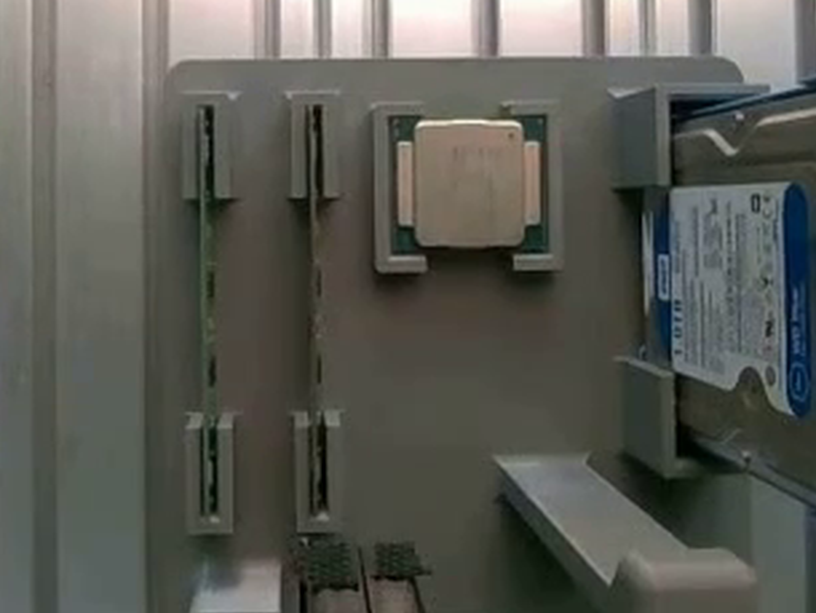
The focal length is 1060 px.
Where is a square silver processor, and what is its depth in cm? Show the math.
Position in the image: (464, 183)
Edge pixels: (399, 184), (528, 184)
Apparent size = 528 - 399 = 129 px
Physical size ≈ 4.4 cm
Depth = focal length · physical size / apparent size = 1060 · 4.4 / 129 = 36.2 cm
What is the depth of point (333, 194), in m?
0.349
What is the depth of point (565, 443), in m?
0.373
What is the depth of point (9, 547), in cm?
37.1
